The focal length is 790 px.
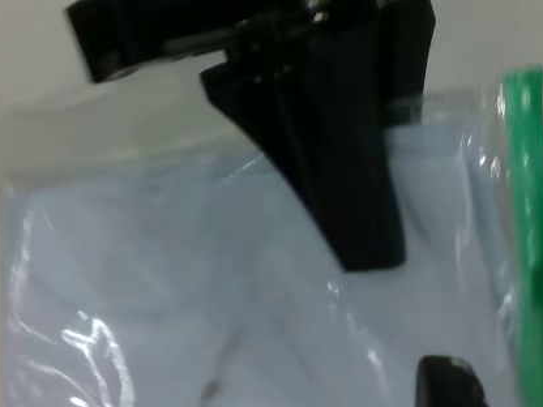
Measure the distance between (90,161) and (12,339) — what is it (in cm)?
10.9

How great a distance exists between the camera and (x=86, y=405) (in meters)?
0.368

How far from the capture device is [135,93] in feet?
1.533

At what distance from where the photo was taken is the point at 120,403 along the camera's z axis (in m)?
0.365

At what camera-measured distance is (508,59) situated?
17.17 inches

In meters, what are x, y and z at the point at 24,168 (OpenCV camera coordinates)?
(-0.139, -0.020, 0.450)

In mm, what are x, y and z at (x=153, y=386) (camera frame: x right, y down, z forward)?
(-54, 84, 367)

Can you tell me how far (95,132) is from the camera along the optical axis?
45.6 cm

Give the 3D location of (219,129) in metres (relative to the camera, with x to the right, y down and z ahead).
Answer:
(-0.029, -0.041, 0.443)

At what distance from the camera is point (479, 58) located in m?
0.440

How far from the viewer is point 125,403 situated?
1.197ft

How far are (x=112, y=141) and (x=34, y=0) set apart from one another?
139 mm

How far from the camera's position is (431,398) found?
108 mm

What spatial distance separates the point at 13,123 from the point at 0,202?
0.194ft

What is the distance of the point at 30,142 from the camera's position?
18.09 inches
